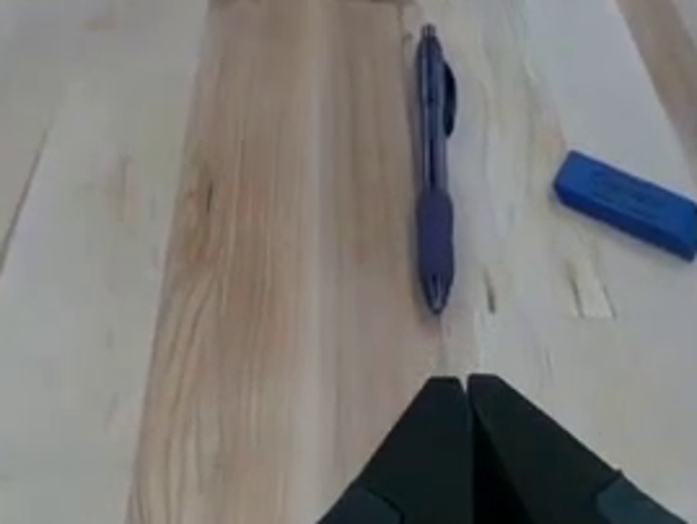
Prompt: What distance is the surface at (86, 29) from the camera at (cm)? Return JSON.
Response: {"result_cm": 31.7}

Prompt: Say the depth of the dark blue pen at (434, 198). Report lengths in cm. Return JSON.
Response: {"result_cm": 27.1}

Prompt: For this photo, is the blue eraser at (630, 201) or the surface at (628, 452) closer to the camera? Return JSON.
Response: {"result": "surface at (628, 452)"}

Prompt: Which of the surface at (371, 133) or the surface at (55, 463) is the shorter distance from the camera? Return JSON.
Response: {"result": "surface at (55, 463)"}

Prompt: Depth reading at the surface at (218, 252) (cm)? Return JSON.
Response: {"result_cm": 24.9}

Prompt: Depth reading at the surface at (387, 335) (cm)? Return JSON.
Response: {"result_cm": 23.5}

